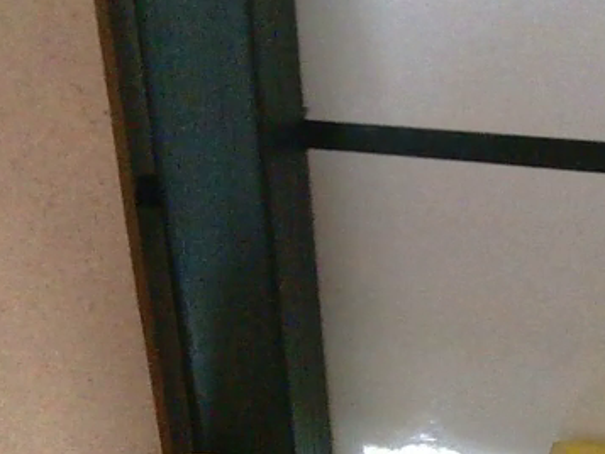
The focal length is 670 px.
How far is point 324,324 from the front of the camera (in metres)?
0.10

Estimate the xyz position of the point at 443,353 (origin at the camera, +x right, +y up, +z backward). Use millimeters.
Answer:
(20, -18, -93)

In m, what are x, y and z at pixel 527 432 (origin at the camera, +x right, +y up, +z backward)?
(0.032, -0.029, -0.091)

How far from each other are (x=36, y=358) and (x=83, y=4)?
0.06m

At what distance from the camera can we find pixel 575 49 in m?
0.08

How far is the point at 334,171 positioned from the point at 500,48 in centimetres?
2.7

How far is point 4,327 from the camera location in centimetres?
11.4

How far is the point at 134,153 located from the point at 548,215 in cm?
5.8

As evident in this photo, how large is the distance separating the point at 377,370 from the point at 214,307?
0.03 m

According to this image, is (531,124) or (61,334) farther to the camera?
(61,334)

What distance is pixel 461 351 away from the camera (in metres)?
0.09

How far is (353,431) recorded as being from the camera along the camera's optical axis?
0.10 m

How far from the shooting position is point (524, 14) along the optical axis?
3.13 inches

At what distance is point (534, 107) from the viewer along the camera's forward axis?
8.2cm

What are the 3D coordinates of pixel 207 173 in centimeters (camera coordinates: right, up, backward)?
(-1.3, 0.7, -9.1)

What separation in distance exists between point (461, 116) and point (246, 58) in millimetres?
28

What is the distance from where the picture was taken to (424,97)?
8.6 cm

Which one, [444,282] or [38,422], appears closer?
[444,282]

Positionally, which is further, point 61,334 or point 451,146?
point 61,334

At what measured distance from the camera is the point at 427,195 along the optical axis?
0.09m
